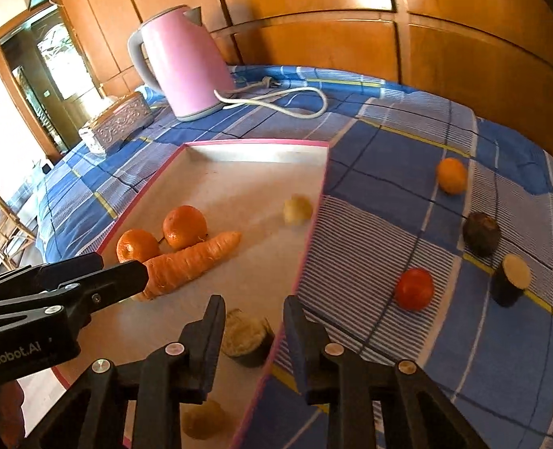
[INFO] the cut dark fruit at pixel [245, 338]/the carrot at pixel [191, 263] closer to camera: The cut dark fruit.
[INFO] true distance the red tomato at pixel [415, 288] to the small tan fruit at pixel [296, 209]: 115 mm.
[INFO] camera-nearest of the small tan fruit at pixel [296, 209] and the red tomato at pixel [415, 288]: The red tomato.
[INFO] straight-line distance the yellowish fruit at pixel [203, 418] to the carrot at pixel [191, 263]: 113 mm.
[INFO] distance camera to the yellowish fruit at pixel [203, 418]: 105 mm.
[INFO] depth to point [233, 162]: 295 mm.
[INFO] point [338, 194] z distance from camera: 237 mm.
